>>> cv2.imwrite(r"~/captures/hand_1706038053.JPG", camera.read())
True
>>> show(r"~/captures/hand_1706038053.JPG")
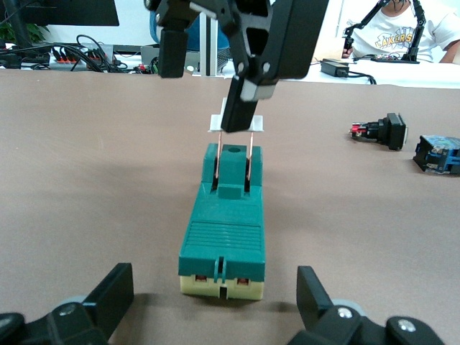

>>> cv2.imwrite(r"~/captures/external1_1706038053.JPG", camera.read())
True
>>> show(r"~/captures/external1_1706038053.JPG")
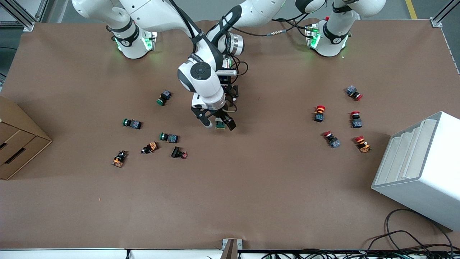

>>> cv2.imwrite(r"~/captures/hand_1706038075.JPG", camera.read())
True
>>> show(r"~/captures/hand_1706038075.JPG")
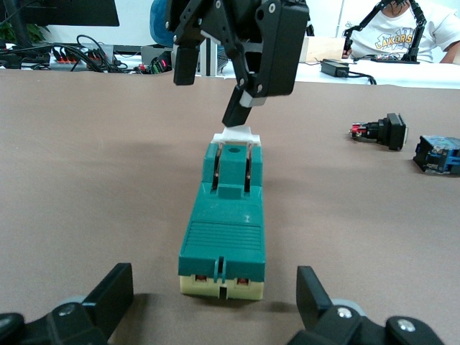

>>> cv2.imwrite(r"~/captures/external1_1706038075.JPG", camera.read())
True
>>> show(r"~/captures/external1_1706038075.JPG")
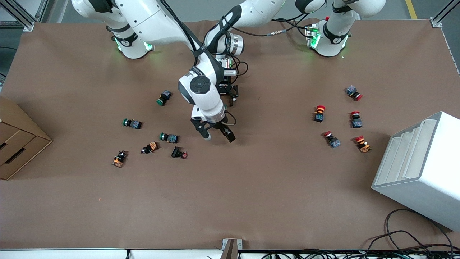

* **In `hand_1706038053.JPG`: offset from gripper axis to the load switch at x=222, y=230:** 5 mm to the right and 34 mm up
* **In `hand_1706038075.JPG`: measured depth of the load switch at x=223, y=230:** 150 mm
